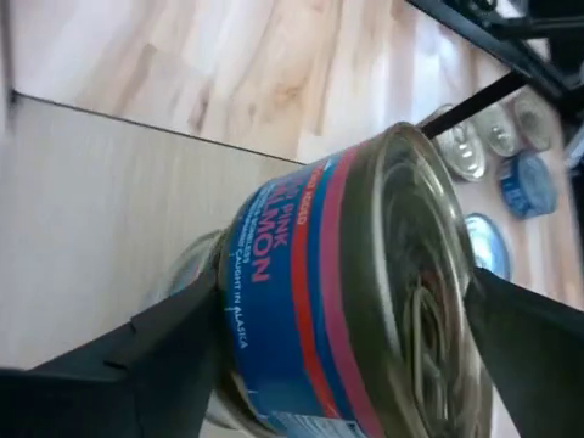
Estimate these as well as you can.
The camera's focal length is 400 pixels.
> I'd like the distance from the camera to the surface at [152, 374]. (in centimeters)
6.6 cm.
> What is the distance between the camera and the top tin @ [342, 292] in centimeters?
7.7 cm.
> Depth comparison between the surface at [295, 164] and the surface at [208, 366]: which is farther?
The surface at [295, 164].
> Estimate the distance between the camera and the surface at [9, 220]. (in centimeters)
19.8 cm.
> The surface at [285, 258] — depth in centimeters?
8.8 cm.
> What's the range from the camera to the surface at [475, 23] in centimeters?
55.5 cm.
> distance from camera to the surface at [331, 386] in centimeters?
8.1 cm.
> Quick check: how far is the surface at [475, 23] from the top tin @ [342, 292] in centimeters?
61.7 cm.
